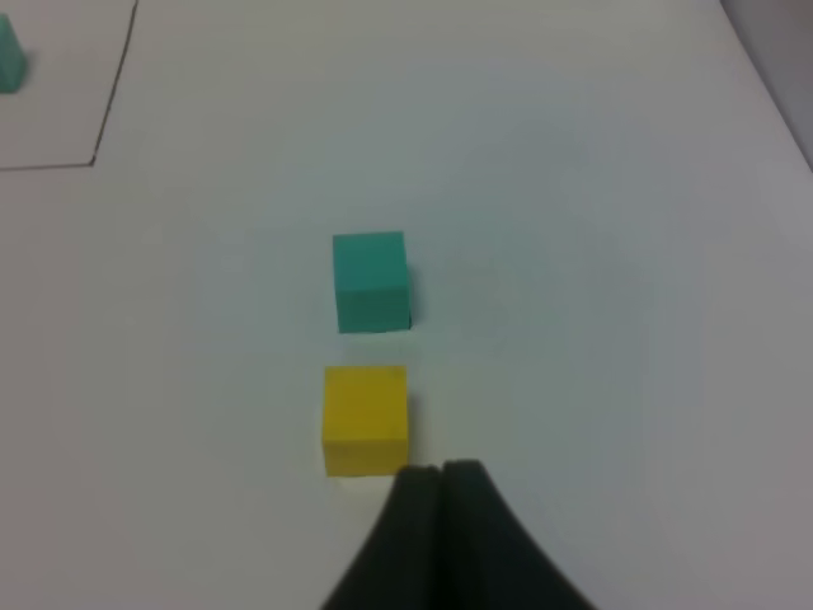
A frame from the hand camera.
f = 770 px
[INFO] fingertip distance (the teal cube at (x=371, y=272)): 11.9 inches.
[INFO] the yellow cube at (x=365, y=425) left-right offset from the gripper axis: Left: 0.7 inches.
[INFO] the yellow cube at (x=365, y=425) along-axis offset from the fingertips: 8.4 inches.
